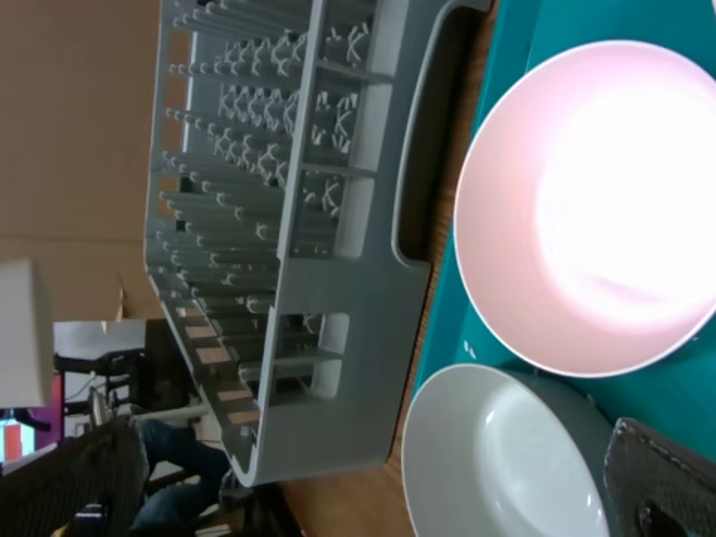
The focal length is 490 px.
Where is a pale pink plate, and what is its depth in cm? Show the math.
Location: (610, 221)
Edges: (500, 103), (710, 314)
Apparent size = √((710 - 500)² + (314 - 103)²) = 298 px
Actual size ≈ 11.5 cm
Distance = focal length × actual size / apparent size = 490 × 11.5 / 298 = 18.9 cm
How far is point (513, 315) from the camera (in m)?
0.212
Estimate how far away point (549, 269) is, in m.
0.223
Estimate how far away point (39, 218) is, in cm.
74.9
